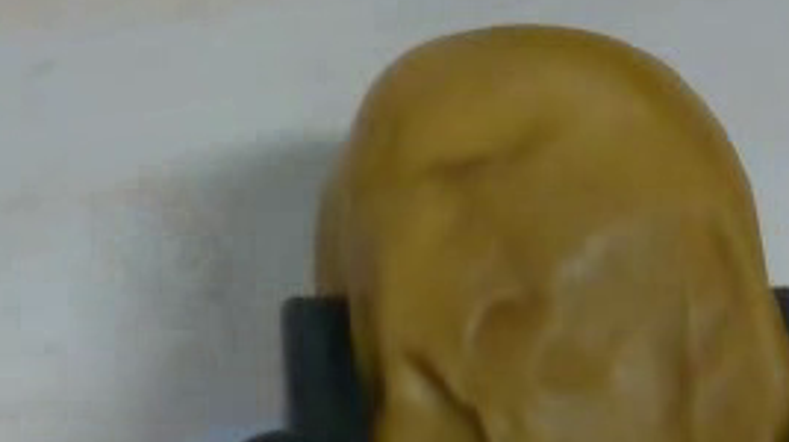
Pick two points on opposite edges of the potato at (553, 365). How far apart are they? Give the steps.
True size ≈ 4.0 cm
Edge pixels: (371, 412), (779, 308)
Size in the image = √((779 − 371)² + (412 − 308)²) = 421 px
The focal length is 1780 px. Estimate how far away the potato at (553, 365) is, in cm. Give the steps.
Distance = focal length × true size / size in the image = 1780 × 4.0 / 421 = 16.9 cm
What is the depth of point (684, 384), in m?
0.16
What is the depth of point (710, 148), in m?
0.18
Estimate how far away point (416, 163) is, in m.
0.18
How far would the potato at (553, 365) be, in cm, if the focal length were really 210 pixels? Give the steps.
Distance = focal length × true size / size in the image = 210 × 4.0 / 421 = 2.0 cm
